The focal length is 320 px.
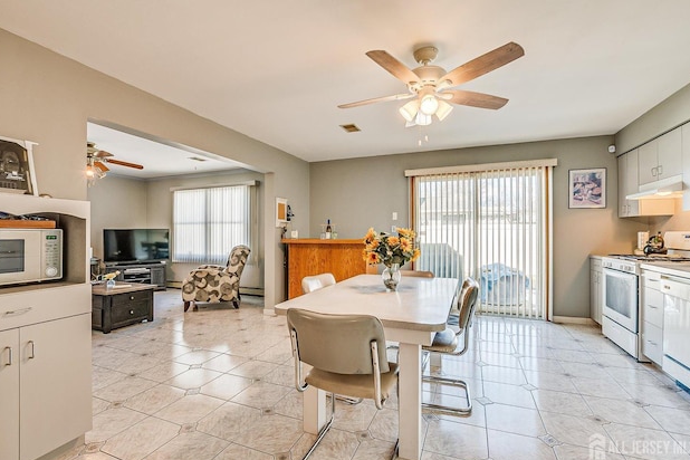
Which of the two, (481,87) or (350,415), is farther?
(481,87)

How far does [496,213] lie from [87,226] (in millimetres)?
4740

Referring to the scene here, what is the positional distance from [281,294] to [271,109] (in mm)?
2927

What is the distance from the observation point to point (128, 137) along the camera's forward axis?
443 centimetres

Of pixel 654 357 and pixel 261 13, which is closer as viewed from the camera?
pixel 261 13

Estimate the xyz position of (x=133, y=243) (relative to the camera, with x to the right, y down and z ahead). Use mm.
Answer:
(-4499, 295, 6840)

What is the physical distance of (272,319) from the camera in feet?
15.5

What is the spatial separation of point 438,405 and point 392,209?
3.49 metres

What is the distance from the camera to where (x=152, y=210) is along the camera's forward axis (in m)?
7.66

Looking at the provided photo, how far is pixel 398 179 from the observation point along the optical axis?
5.34 meters

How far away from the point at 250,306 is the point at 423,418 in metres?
4.13

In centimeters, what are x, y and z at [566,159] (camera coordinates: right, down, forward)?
(312, -100, 443)

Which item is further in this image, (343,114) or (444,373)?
(343,114)

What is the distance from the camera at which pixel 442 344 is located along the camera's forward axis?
7.27ft

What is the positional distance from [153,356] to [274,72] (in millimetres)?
3035

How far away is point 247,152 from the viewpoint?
4338 millimetres

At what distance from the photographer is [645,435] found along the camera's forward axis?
6.38ft

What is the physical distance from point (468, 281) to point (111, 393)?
297cm

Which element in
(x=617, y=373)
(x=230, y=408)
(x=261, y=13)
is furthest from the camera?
(x=617, y=373)

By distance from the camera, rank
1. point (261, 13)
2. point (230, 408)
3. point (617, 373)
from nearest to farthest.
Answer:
point (261, 13)
point (230, 408)
point (617, 373)

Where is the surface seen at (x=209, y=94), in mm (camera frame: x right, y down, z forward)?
(-1283, -1285, 3030)

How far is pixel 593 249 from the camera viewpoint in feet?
14.2

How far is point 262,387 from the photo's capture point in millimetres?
2638
